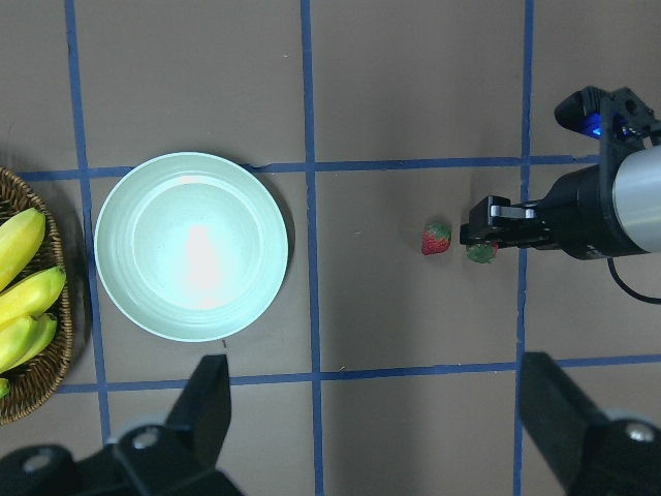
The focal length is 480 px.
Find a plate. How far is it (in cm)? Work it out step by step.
Position in the image: (191, 233)
Edges: (94, 246), (286, 246)
Size in the image = 286 - 94 = 192 px
Real size ~ 19.4 cm
Depth = focal length * real size / size in the image = 480 * 19.4 / 192 = 48.5 cm
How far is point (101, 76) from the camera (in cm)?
49.5
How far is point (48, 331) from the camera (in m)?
0.473
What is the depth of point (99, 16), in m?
0.487
